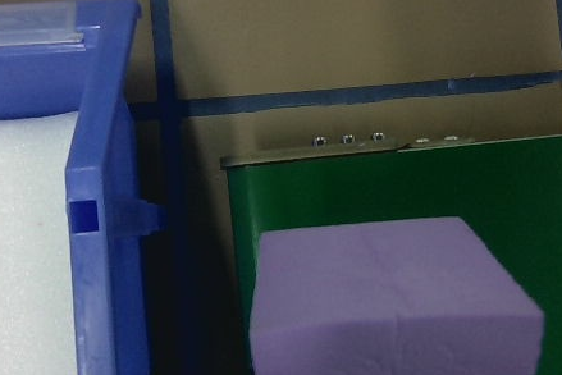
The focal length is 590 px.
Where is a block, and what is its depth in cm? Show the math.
Position in the image: (396, 339)
Endpoints: (251, 349), (539, 349)
Apparent size = 539 − 251 = 288 px
True size ≈ 6.1 cm
Depth = focal length × true size / apparent size = 590 × 6.1 / 288 = 12.5 cm
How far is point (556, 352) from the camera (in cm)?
27.5
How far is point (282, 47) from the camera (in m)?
0.34
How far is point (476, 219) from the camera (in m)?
0.28
